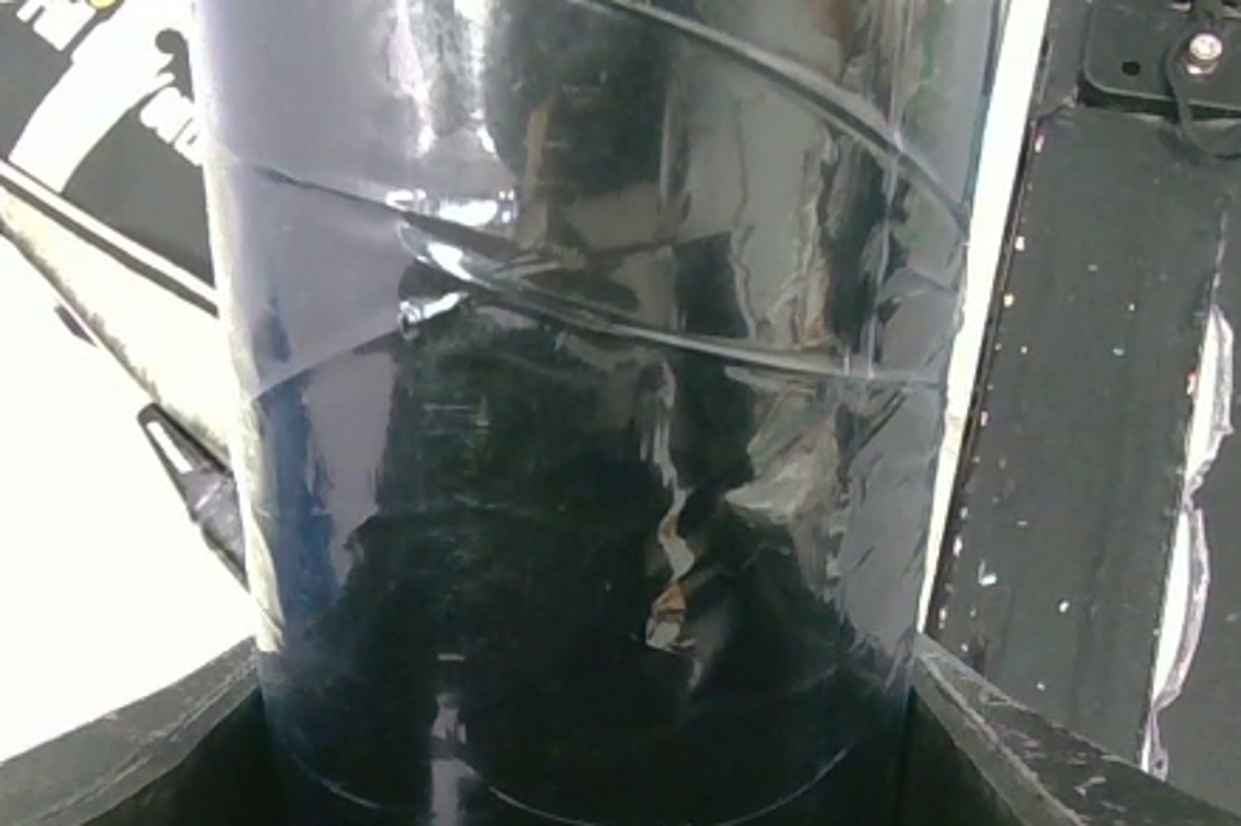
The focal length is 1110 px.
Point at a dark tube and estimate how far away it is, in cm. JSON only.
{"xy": [596, 111], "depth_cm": 7.1}
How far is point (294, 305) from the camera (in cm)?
8.0
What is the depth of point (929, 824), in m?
0.11
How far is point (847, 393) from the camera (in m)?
0.08
